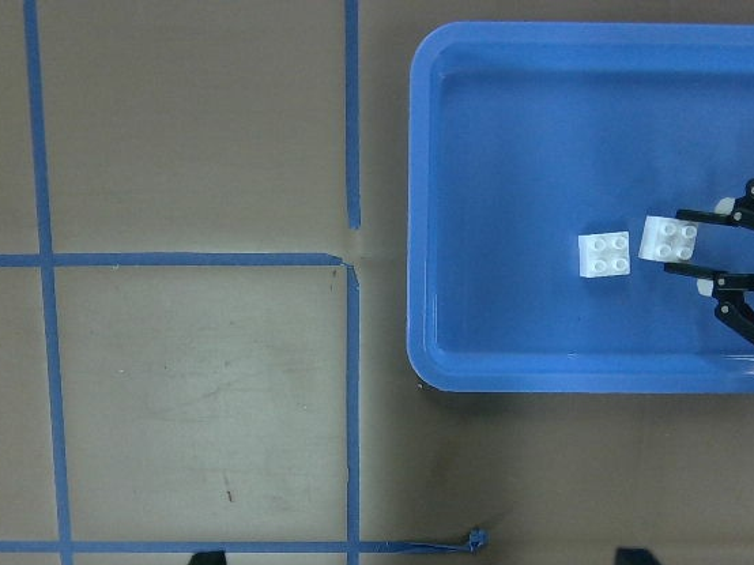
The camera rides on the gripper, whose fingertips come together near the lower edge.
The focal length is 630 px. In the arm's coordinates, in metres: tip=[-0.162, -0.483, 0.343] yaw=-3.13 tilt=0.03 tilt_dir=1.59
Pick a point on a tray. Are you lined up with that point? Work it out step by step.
Tray: pixel (425, 204)
Going straight down, the gripper lands at: (390, 342)
Offset right in the image ≈ 0.025 m
Offset up in the image ≈ 0.107 m
Image right, in the arm's axes = (cos(yaw), sin(yaw)) = (cos(-3.13), sin(-3.13)) = (-1.000, -0.012)
Image up, in the arm's axes = (-sin(yaw), cos(yaw)) = (0.012, -1.000)
Move = offset right × image right + offset up × image up = 0.025 × (-1.000, -0.012) + 0.107 × (0.012, -1.000) = (-0.024, -0.107) m
Target = tip + move = (-0.162, -0.483) + (-0.024, -0.107) = (-0.186, -0.590) m
Distance to move = √((-0.024)² + (-0.107)²) = 0.110 m
Lined up (within 0.02 m)? 0.110 ≥ 0.02, so no
